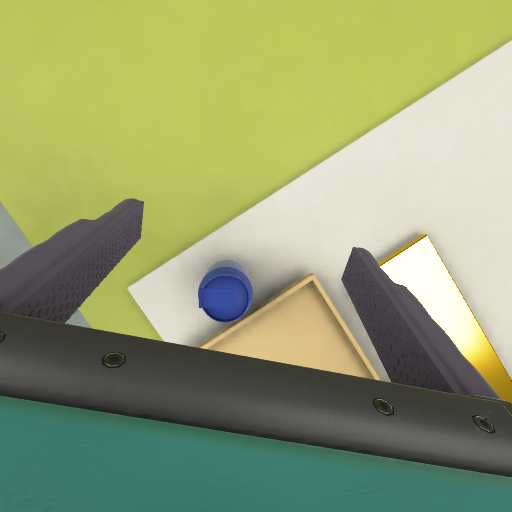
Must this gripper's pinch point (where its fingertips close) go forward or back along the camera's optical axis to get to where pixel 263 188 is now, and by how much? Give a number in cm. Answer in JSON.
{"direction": "forward", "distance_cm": 11.1}

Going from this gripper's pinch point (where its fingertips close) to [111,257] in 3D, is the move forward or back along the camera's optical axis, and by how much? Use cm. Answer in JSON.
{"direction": "back", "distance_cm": 4.9}

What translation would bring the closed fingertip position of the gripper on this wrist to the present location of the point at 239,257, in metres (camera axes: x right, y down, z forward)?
(-0.010, 0.010, 0.109)

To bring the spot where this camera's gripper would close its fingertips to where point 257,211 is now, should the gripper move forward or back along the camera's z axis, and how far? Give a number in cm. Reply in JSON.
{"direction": "forward", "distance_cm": 10.7}

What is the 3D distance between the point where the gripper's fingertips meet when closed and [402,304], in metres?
0.097

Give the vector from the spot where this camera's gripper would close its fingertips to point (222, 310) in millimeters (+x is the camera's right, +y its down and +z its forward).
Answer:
(-18, 46, 23)

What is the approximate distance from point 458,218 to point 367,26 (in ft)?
0.663

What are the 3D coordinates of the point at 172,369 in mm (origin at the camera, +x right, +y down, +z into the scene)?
(-17, 24, 70)

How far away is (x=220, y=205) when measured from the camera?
31.7cm

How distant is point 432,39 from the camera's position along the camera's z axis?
320 mm

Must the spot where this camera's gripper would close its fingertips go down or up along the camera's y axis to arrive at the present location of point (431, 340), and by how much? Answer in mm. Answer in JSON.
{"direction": "down", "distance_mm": 40}

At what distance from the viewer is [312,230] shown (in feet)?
1.050

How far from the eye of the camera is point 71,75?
0.299 meters

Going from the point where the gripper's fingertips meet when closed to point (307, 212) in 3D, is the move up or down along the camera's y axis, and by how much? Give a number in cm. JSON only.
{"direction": "up", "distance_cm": 3.3}

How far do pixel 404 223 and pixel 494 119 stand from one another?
13.3cm

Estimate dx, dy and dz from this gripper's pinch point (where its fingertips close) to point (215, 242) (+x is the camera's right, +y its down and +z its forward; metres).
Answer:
(-0.033, -0.004, 0.106)

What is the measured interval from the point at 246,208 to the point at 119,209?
0.518 ft

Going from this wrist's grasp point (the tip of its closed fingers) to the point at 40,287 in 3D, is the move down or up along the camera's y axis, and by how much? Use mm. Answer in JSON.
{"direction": "down", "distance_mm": 18}

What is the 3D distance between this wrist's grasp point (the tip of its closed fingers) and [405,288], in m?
0.093

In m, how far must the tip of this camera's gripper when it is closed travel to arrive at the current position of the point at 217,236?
0.111
